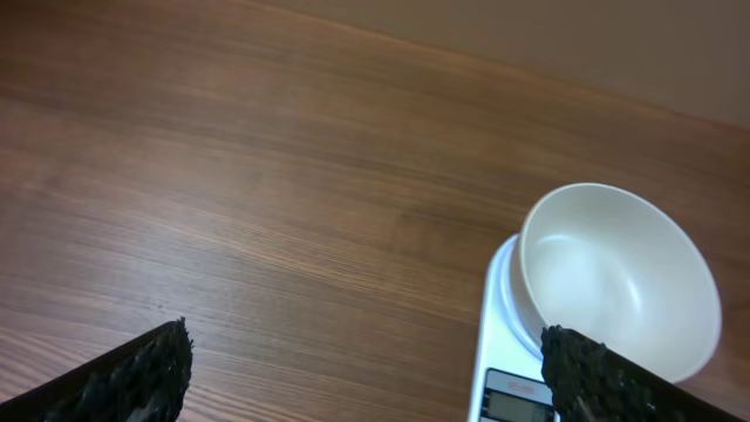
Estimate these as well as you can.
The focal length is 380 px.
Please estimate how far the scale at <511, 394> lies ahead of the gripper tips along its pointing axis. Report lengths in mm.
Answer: 158 mm
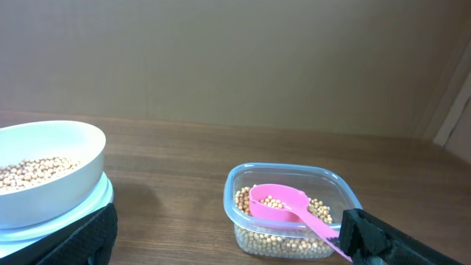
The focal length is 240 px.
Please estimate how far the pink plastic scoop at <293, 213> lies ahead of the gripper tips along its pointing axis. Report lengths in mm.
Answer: 128 mm
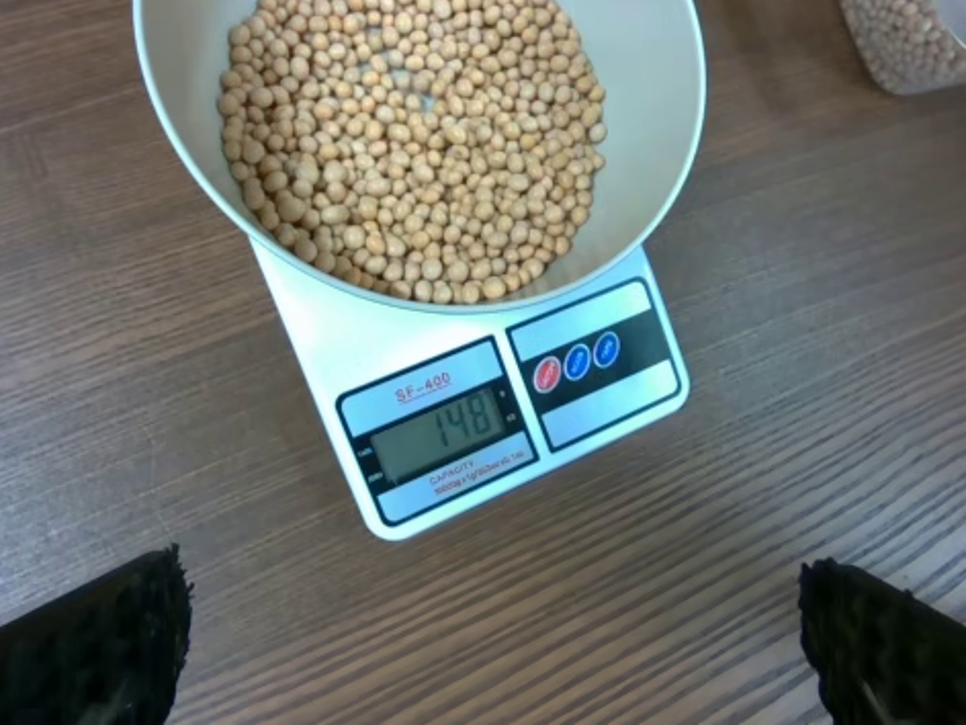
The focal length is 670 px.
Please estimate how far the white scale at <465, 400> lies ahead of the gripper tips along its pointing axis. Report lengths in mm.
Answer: 161 mm
